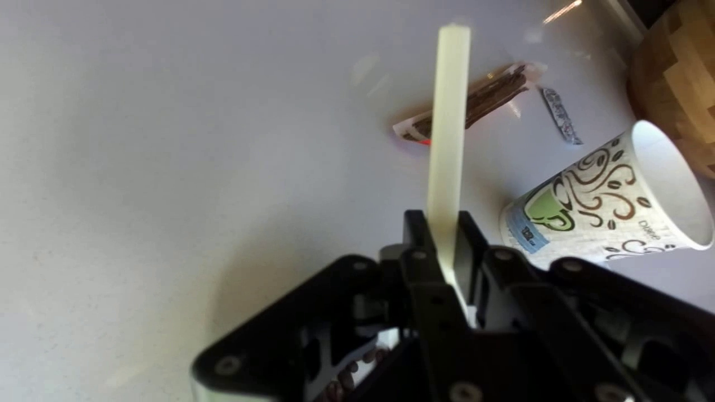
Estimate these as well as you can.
straight-line distance the white spoon at (449,106) to point (685,273): 506 mm
measured depth of point (189,94): 227 mm
deeper object, the white spoon at (449,106) vs point (628,142): Point (628,142)
point (595,145) distance from lens: 481 mm
nearer the camera, point (685,273) or point (428,318): Point (428,318)
point (267,206) distance to camera: 226 mm
